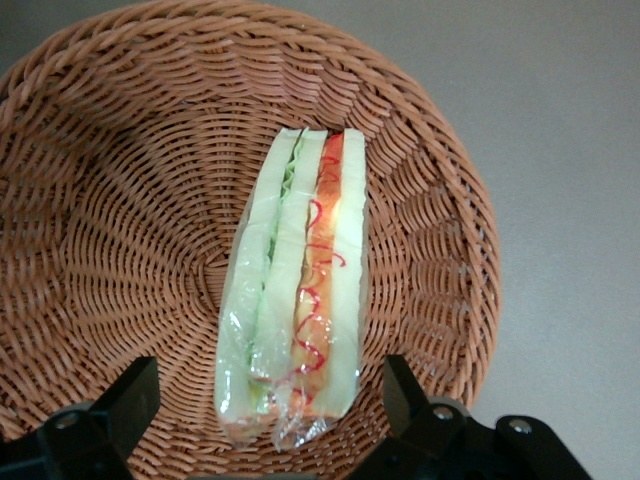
From this vantage point, how far off is the surface at column 562, row 377? Measure in mm.
about 267 mm

What's the distance from my viewpoint to the surface at column 617, row 299? Measure in mm.
about 257 mm

Locate the sandwich with one point. Answer "not visible" if you can't see it.
column 294, row 285

